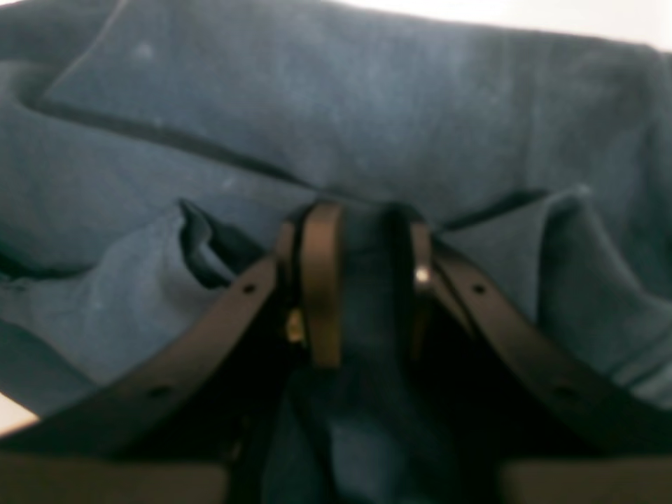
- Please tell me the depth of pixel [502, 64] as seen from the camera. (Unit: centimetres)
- 10.8 cm
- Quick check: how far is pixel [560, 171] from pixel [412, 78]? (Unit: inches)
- 2.0 in
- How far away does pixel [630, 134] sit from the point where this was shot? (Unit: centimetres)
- 10.2 cm
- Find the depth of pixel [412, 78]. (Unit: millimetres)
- 113 mm
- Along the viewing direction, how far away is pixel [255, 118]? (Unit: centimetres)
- 12.6 cm
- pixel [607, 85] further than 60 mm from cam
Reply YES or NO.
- YES
